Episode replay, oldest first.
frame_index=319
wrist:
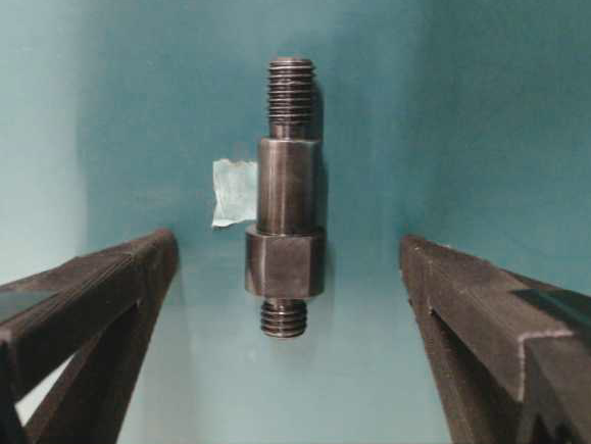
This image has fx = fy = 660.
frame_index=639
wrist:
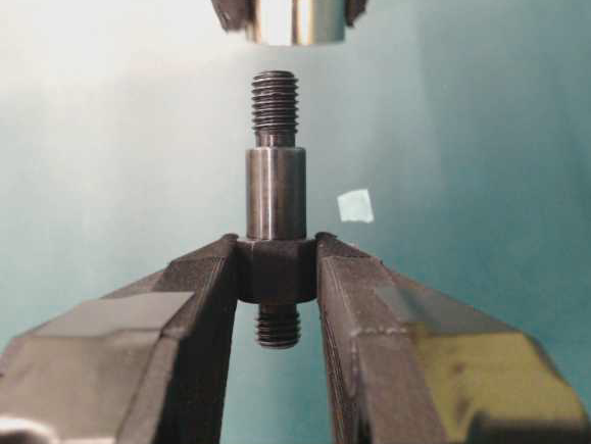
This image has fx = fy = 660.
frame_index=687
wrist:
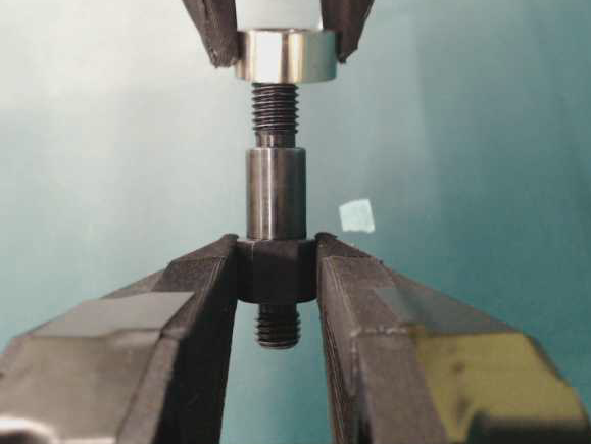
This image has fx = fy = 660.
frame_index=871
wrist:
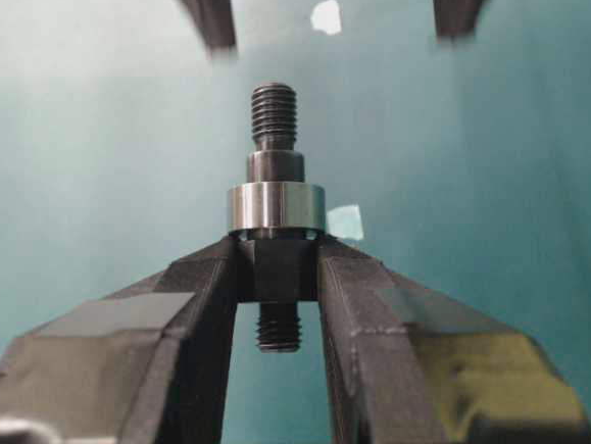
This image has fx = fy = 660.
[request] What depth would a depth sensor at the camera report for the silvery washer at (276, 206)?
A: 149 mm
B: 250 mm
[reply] A
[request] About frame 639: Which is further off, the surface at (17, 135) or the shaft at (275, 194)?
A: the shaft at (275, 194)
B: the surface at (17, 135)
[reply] B
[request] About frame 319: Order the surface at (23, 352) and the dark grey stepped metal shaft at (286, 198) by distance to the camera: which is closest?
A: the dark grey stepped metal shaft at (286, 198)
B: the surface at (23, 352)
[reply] B
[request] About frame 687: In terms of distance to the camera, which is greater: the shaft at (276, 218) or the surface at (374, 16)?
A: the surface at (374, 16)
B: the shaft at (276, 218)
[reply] A
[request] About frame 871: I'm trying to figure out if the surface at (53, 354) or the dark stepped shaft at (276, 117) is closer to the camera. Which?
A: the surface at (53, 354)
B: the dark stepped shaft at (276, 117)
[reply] A
